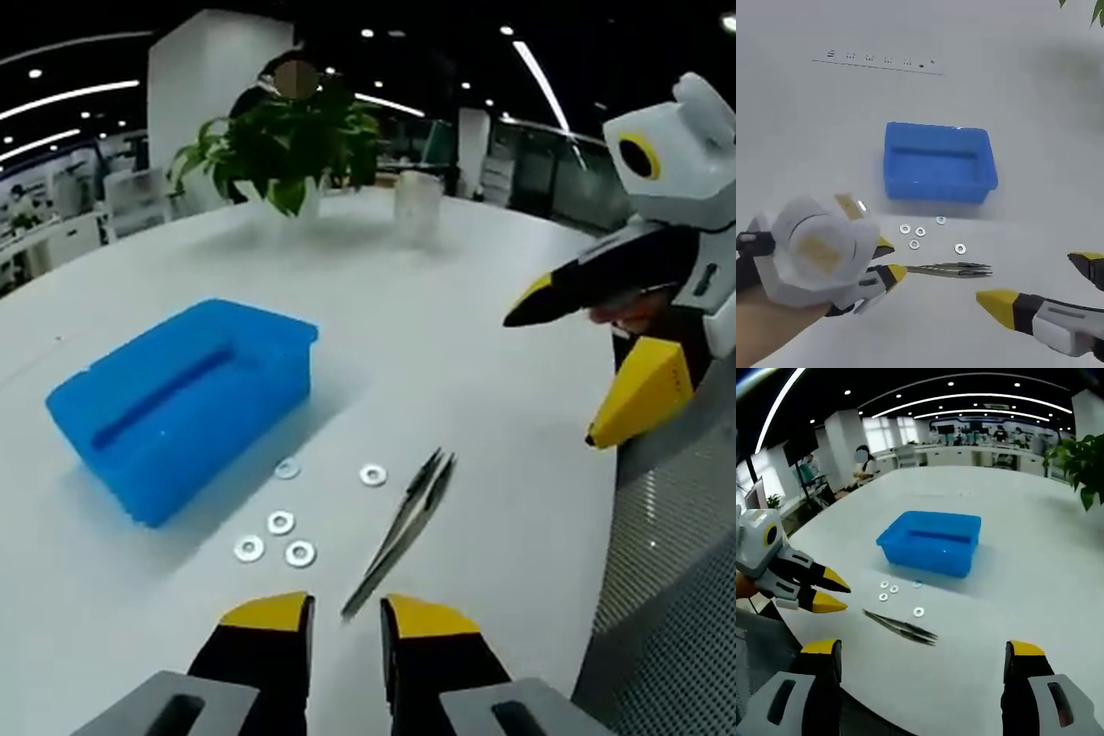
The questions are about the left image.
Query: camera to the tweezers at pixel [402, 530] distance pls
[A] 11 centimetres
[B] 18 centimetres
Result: B
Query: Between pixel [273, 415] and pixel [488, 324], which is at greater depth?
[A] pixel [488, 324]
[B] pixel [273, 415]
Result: A
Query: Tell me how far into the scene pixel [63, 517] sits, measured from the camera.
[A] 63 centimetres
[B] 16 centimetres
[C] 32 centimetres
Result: B
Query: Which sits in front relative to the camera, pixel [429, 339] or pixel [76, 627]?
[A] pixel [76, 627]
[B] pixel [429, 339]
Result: A
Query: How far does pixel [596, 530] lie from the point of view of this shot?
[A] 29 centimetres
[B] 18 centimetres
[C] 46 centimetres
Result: B
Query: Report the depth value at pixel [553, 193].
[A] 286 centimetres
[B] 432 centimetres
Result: B
